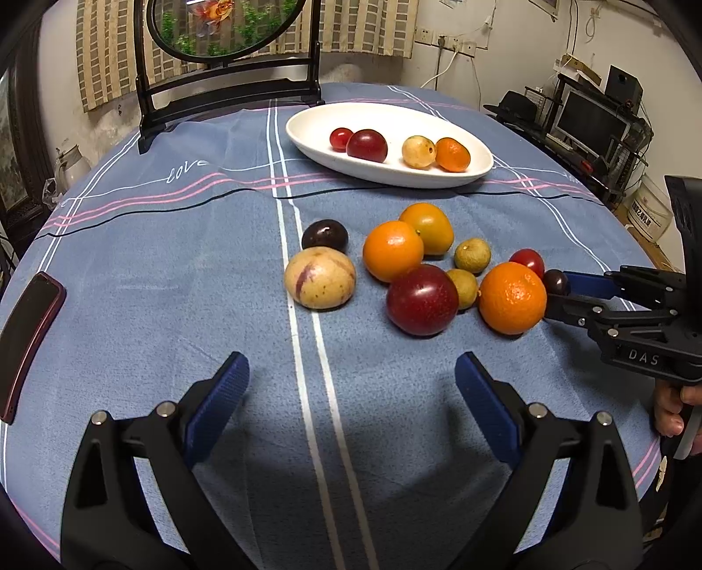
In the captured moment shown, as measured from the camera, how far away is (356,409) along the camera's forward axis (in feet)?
0.389

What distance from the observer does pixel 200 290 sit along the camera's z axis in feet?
0.520

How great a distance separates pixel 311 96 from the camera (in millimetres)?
435

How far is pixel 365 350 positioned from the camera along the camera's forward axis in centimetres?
14.0

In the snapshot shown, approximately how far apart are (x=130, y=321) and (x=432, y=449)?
19.8cm

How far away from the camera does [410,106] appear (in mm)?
455

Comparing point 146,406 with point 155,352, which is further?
point 155,352

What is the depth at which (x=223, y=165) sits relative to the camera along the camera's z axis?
0.271m

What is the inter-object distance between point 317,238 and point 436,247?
82 mm

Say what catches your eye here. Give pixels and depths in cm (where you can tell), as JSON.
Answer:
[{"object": "black-framed round screen", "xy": [228, 53]}, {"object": "white oval plate", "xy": [316, 125], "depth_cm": 32.3}, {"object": "red plum", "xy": [422, 299], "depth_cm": 13.0}, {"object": "dark cherry", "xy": [555, 282], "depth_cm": 15.6}, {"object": "red phone", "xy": [26, 342]}, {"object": "pale melon", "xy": [319, 277], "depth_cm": 14.2}]

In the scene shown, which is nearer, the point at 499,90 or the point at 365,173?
the point at 365,173

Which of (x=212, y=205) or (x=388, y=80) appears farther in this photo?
(x=388, y=80)

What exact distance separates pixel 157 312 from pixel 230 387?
0.320 feet

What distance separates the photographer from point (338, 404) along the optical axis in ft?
0.392

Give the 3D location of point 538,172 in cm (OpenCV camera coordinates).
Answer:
(29.3, -16.6, 32.3)

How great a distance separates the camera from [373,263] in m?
0.160

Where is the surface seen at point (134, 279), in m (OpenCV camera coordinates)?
(-0.168, 0.001, 0.159)

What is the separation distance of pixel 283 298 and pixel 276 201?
0.316 feet
